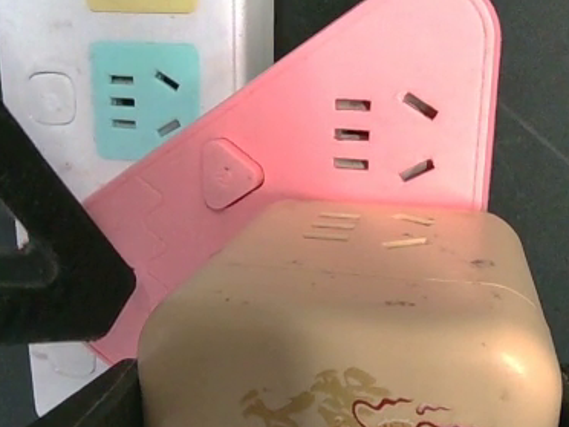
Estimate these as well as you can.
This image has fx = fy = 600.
Behind point (243, 184), at a greater camera distance, sits point (135, 147), by 35 millimetres.
The distance from the camera to point (271, 189) is 134 millimetres.
Point (291, 380) appears at a camera distance of 78 millimetres.
distance from point (103, 265) to point (271, 189) is roughly 38 millimetres
Depth-wise, point (29, 378) exceeds point (103, 265) by 133 millimetres.
In this image, the depth of point (471, 346) is roughly 72 millimetres.
